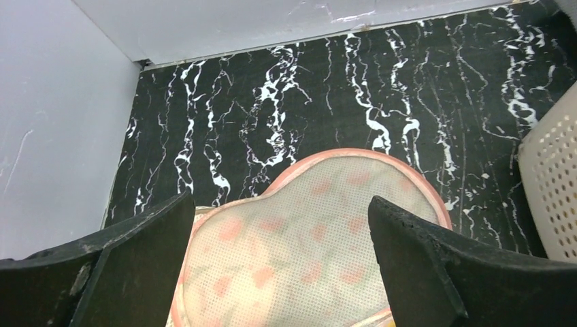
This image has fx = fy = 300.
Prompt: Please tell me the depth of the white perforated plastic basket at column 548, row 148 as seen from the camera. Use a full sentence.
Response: The white perforated plastic basket at column 548, row 148 has a depth from the camera of 26.5 cm.

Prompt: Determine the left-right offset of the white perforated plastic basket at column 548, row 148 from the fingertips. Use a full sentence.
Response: The lateral offset of the white perforated plastic basket at column 548, row 148 from the gripper fingertips is 24.3 cm right.

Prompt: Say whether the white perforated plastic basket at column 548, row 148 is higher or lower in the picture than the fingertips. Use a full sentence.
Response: The white perforated plastic basket at column 548, row 148 is higher in the picture.

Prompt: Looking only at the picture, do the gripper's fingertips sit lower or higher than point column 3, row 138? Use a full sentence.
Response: The gripper's fingertips are lower in the picture.

